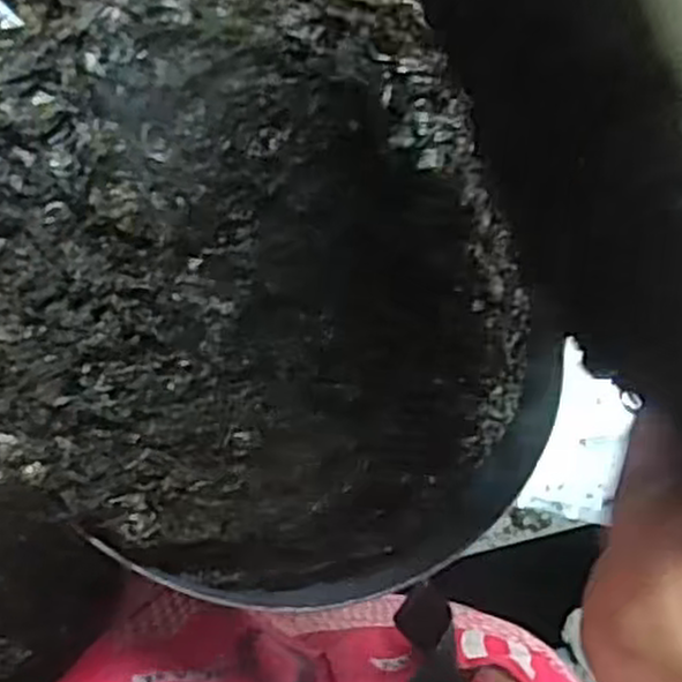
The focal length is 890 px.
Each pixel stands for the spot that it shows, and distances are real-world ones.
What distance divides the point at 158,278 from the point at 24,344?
51 millimetres

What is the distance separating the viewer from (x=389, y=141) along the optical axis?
337 millimetres

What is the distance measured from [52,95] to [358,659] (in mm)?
328

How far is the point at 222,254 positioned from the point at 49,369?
0.241 ft

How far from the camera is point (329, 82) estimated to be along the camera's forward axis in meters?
0.33

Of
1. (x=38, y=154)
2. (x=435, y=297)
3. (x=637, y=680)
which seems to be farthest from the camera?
(x=435, y=297)

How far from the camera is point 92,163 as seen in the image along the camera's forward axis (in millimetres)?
315

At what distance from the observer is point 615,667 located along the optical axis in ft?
0.83

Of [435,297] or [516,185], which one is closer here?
[435,297]

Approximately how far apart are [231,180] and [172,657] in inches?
11.15

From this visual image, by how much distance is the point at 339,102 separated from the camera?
0.33 m

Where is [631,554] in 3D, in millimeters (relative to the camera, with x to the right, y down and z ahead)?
(79, 58, 234)

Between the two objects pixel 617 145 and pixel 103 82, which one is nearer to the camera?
pixel 103 82

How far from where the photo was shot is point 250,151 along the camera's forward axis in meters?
0.33

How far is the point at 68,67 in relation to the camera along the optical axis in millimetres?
312

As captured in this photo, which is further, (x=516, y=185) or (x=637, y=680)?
(x=516, y=185)

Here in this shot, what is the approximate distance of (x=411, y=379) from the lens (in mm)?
343

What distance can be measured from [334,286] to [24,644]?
434 millimetres

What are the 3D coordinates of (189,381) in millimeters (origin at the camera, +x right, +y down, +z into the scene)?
(-55, 15, 323)

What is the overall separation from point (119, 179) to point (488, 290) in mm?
142

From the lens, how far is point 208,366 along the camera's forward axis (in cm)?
32.5

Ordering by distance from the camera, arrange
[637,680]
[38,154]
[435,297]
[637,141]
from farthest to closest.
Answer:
1. [637,141]
2. [435,297]
3. [38,154]
4. [637,680]

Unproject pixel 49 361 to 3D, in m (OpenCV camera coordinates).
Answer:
(-0.101, 0.008, 0.312)
